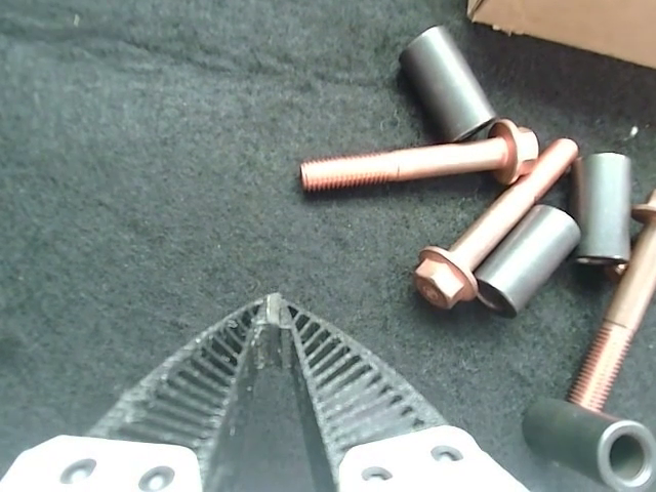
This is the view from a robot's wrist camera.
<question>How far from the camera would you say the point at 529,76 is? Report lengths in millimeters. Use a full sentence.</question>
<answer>The point at 529,76 lies at roughly 170 mm from the camera.</answer>
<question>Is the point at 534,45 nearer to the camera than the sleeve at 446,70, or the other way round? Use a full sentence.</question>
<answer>Of the sleeve at 446,70 and the point at 534,45, the lower depth value goes to the sleeve at 446,70.</answer>
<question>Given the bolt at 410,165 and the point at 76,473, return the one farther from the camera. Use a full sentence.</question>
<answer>In terms of distance to the camera, between the bolt at 410,165 and the point at 76,473 the larger belongs to the bolt at 410,165.</answer>
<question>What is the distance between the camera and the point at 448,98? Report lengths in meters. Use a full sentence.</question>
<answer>The range from the camera to the point at 448,98 is 0.15 m.</answer>
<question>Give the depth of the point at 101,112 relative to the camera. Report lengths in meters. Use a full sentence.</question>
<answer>The point at 101,112 appears at a camera distance of 0.14 m.</answer>
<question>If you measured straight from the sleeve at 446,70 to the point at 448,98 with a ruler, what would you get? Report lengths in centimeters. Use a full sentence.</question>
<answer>In the real scene, the sleeve at 446,70 and the point at 448,98 are separated by 1 cm, point to point.</answer>
